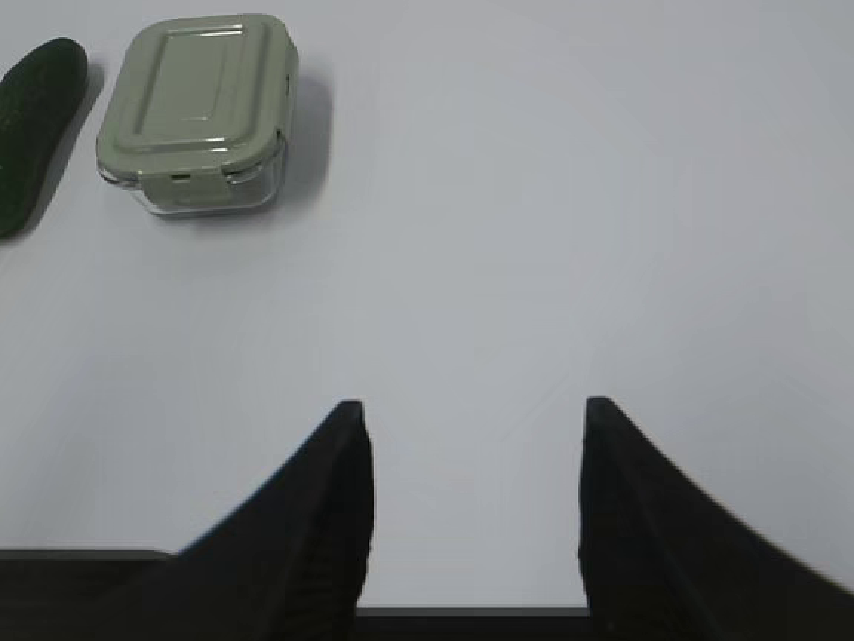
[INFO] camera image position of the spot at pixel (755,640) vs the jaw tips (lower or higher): Lower
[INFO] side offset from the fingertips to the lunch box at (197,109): Left 15 cm
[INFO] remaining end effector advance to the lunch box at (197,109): 33 cm
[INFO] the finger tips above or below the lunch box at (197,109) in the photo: Below
